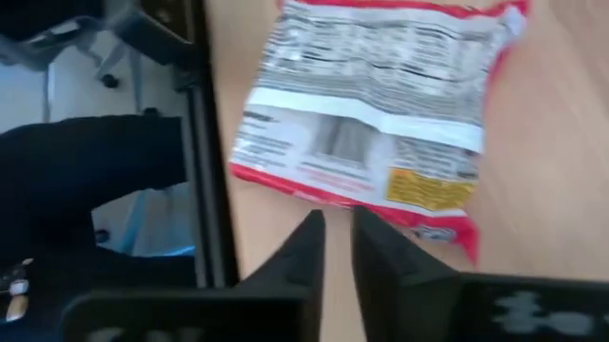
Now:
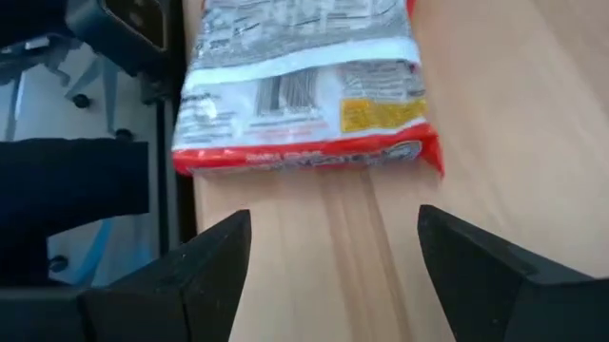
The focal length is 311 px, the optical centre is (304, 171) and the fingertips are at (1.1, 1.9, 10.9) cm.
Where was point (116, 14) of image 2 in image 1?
[148, 14]
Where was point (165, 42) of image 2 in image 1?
[190, 35]
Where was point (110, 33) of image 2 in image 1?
[144, 30]
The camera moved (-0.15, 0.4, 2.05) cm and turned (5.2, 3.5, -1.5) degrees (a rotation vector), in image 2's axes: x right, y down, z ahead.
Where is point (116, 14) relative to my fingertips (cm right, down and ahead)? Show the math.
Same point in image 1: (148, 14)
Lens distortion: small
With the camera's turn undone = (148, 14) rotated by (-5.2, -3.5, 1.5) degrees = (134, 39)
Disparity in y = 39 - 14 = 25 px
Pixels from centre = 39 - 171 = -132 px
Depth = (focal length * move down - pixels from centre * move ahead) / disparity = (311 * 0.4 - (-132) * 2.05) / 25 = (124.4 - (-270.6)) / 25 = 395 / 25 = 15.8 cm
Right of the camera: about -9.7 cm
Down from the camera: about -8.1 cm
From the fingertips = (right, down, depth) - fingertips = (-9.7, -8.1, 15.8) - (1.1, 1.9, 10.9) = (-10.8, -10.0, 4.9) cm
Would the fingertips close on that exact spot? no
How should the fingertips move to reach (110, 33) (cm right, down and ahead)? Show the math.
Same point in image 1: (144, 30)
Lens distortion: small
With the camera's turn undone = (144, 30) rotated by (-5.2, -3.5, 1.5) degrees = (129, 54)
Disparity in y = 54 - 33 = 21 px
Pixels from centre = 54 - 171 = -117 px
Depth = (focal length * move down - pixels from centre * move ahead) / disparity = (311 * 0.4 - (-117) * 2.05) / 21 = (124.4 - (-239.85)) / 21 = 364.25 / 21 = 17.3 cm
Right of the camera: about -11.0 cm
Down from the camera: about -7.8 cm
From the fingertips = (right, down, depth) - fingertips = (-11.0, -7.8, 17.3) - (1.1, 1.9, 10.9) = (-12.1, -9.7, 6.4) cm
Would the fingertips close on that exact spot? no
